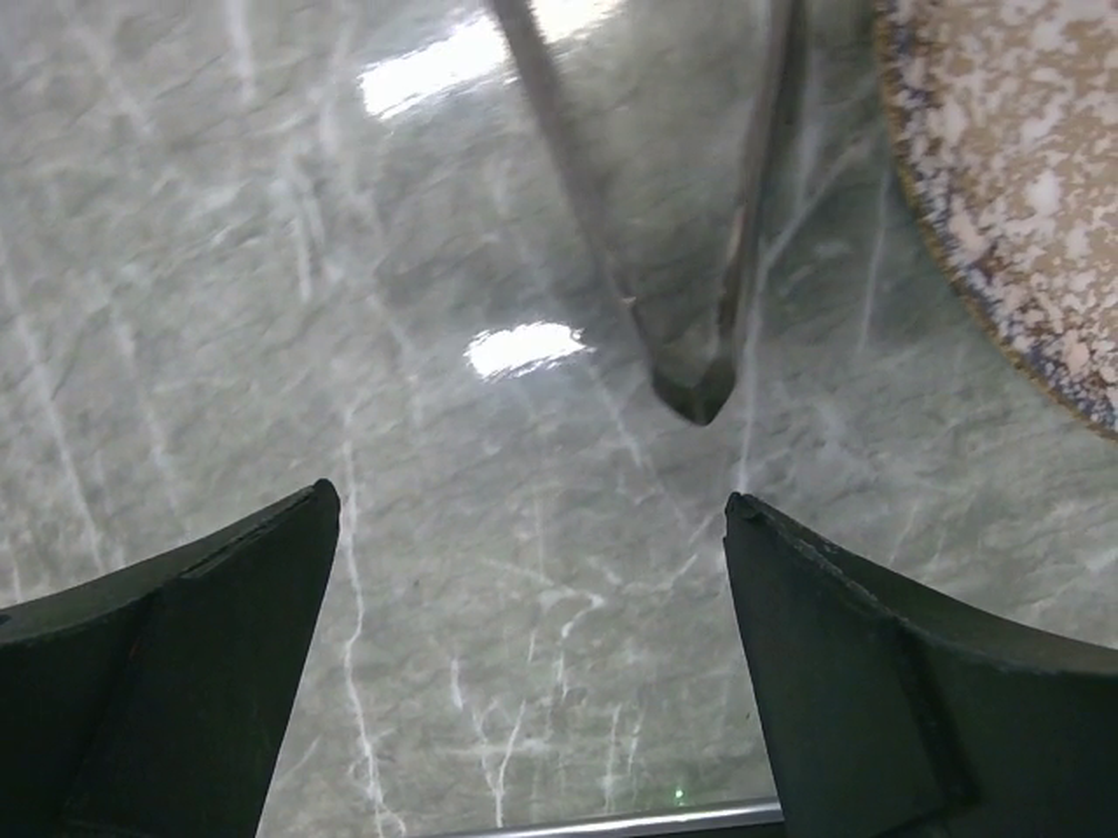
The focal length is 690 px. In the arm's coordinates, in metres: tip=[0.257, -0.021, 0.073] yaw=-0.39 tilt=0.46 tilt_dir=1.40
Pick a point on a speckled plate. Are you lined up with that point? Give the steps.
Speckled plate: at (1000, 86)
Going straight down, the gripper lands at: (562, 392)
Gap right in the image ~ 0.097 m
Gap up in the image ~ 0.084 m
Image right, in the arm's axes = (cos(yaw), sin(yaw)) = (cos(-0.39), sin(-0.39)) = (0.925, -0.380)
Image up, in the arm's axes = (-sin(yaw), cos(yaw)) = (0.380, 0.925)
Move = gap right * image right + gap up * image up = 0.097 * (0.925, -0.380) + 0.084 * (0.380, 0.925) = (0.122, 0.041) m
Goal = tip + move = (0.257, -0.021) + (0.122, 0.041) = (0.379, 0.020) m
Distance to move = sqrt(0.122**2 + 0.041**2) = 0.129 m
Lined up (within 0.02 m)? 0.129 >= 0.02, so no
